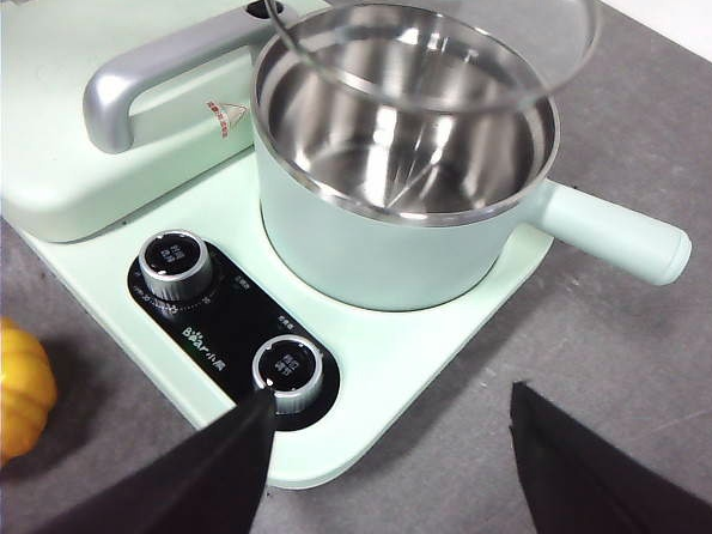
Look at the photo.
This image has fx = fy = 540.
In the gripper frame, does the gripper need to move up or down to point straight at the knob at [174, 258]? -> down
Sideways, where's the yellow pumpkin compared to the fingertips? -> 0.179 m left
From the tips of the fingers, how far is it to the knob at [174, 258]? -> 0.194 m
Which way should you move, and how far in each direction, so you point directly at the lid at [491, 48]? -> 0.054 m right; 0.080 m up
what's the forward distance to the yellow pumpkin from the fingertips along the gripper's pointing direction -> 0.124 m
